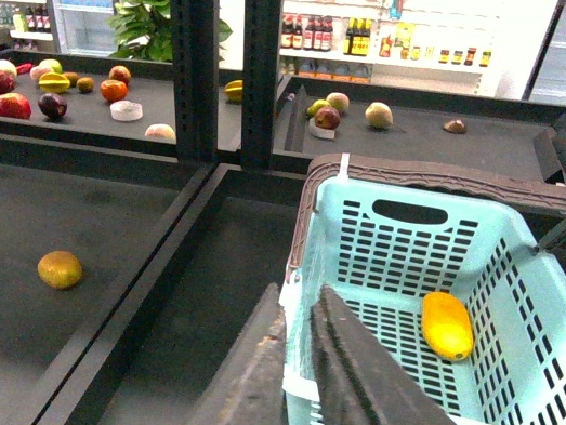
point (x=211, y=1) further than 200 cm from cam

no

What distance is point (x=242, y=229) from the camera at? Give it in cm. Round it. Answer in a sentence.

Point (x=242, y=229) appears at a camera distance of 86 cm.

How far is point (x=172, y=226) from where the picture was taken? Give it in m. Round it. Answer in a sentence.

Point (x=172, y=226) appears at a camera distance of 0.75 m.

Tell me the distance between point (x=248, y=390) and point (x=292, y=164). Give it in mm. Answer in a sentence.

The direct distance between point (x=248, y=390) and point (x=292, y=164) works out to 936 mm.

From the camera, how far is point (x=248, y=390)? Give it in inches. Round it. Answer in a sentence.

In this image, the depth of point (x=248, y=390) is roughly 3 in.

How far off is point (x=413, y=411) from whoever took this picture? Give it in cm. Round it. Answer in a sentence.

From where the picture was taken, point (x=413, y=411) is about 7 cm away.

